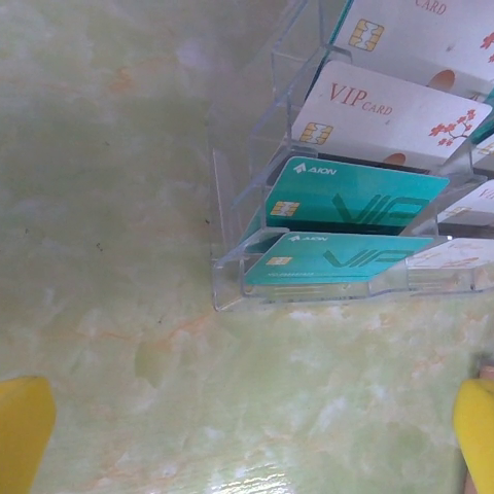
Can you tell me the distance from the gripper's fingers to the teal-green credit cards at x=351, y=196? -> Around 10.1 centimeters.
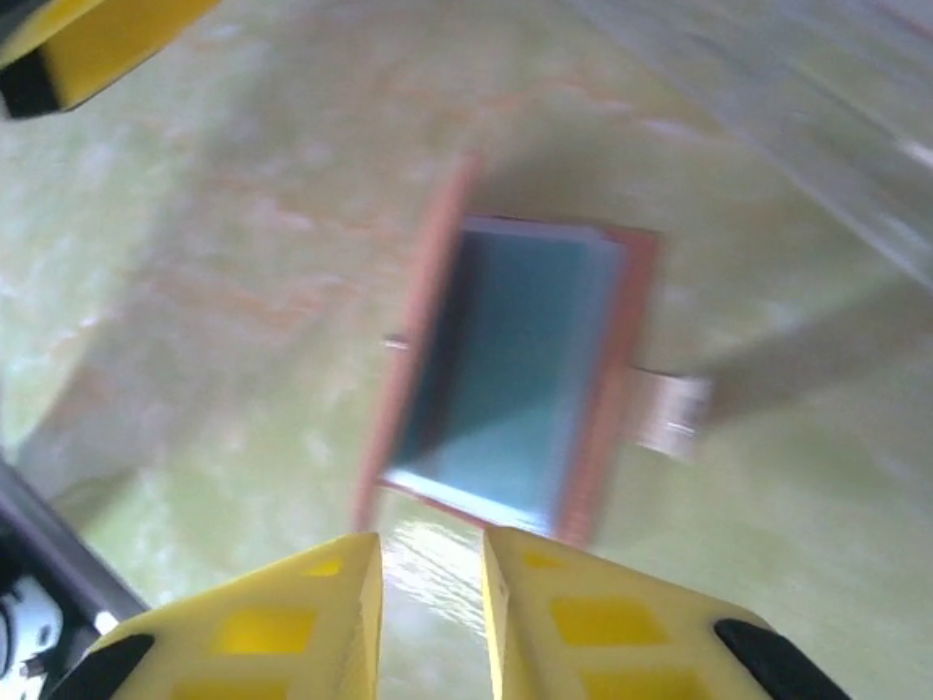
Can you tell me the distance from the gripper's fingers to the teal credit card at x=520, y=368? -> Around 11.9 centimeters.
